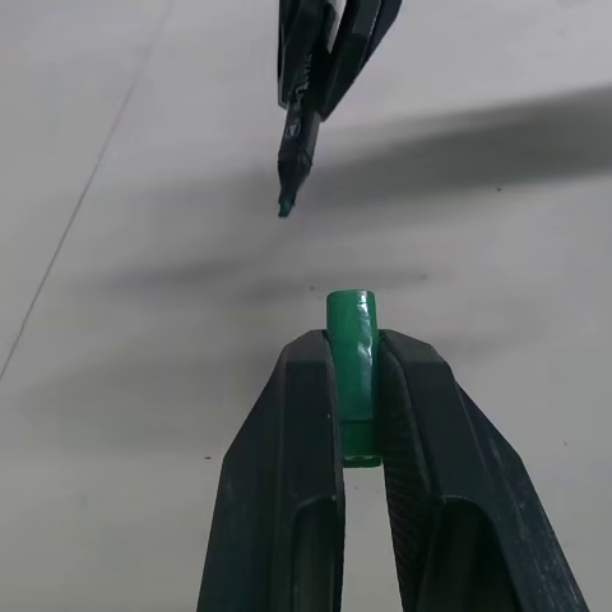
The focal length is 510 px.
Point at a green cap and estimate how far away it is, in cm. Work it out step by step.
Position in the image: (351, 334)
Endpoints: (351, 290), (355, 465)
Apparent size = sqrt((355 - 351)^2 + (465 - 290)^2) = 175 px
True size ≈ 3.3 cm
Distance from the camera = focal length * true size / apparent size = 510 * 3.3 / 175 = 9.6 cm
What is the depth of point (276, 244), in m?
0.245
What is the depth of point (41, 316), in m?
0.248
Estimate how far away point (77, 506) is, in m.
0.182
